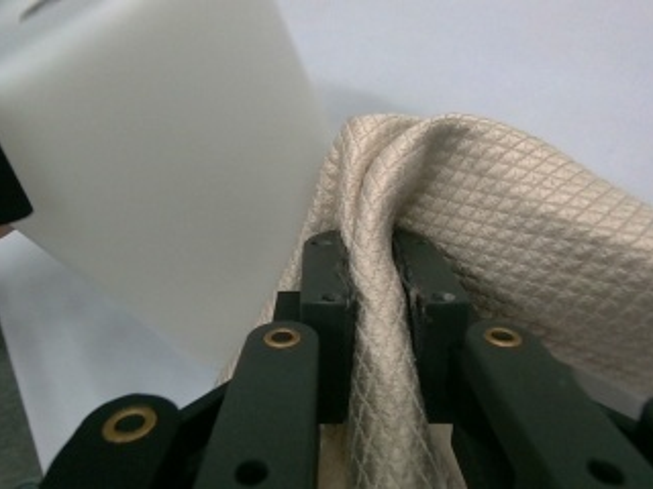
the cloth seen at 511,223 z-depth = 3.5 inches
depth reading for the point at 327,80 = 10.6 inches
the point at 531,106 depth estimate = 7.7 inches
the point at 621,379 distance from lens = 3.5 inches
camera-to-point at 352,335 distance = 3.1 inches
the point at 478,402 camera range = 2.5 inches
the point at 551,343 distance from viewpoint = 3.7 inches
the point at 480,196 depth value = 3.6 inches
